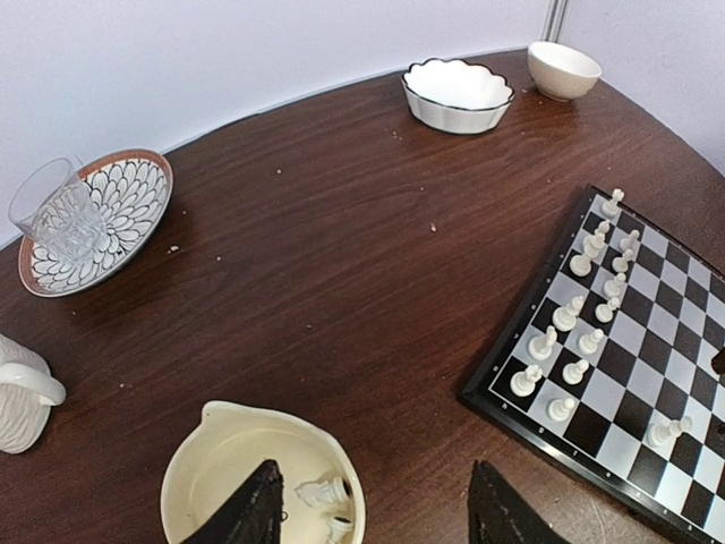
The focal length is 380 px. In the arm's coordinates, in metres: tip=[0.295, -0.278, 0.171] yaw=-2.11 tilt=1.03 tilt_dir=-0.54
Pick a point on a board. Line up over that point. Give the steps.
Board: at (650, 374)
Where the gripper would land: (376, 501)
Error right in the picture ≈ 0.221 m
Error up in the picture ≈ 0.073 m
Picture right, in the arm's axes = (cos(yaw), sin(yaw)) = (cos(-2.11), sin(-2.11)) = (-0.513, -0.858)
Picture up, in the arm's axes = (-sin(yaw), cos(yaw)) = (0.858, -0.513)
Move = error right × picture right + error up × picture up = 0.221 × (-0.513, -0.858) + 0.073 × (0.858, -0.513) = (-0.051, -0.227) m
Target = tip + move = (0.295, -0.278) + (-0.051, -0.227) = (0.244, -0.505) m
Distance to move = √((-0.051)² + (-0.227)²) = 0.233 m
Lined up before the move (within 0.02 m)? 0.233 ≥ 0.02, so no
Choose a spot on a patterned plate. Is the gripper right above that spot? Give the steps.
Patterned plate: at (129, 181)
Where the gripper would land: (376, 501)
Error right in the picture ≈ -0.294 m
Error up in the picture ≈ 0.303 m
Picture right, in the arm's axes = (cos(yaw), sin(yaw)) = (cos(-2.11), sin(-2.11)) = (-0.513, -0.858)
Picture up, in the arm's axes = (-sin(yaw), cos(yaw)) = (0.858, -0.513)
Move = error right × picture right + error up × picture up = -0.294 × (-0.513, -0.858) + 0.303 × (0.858, -0.513) = (0.411, 0.097) m
Target = tip + move = (0.295, -0.278) + (0.411, 0.097) = (0.706, -0.181) m
Distance to move = √(0.411² + 0.097²) = 0.422 m
Lined up (within 0.02 m)? 0.422 ≥ 0.02, so no
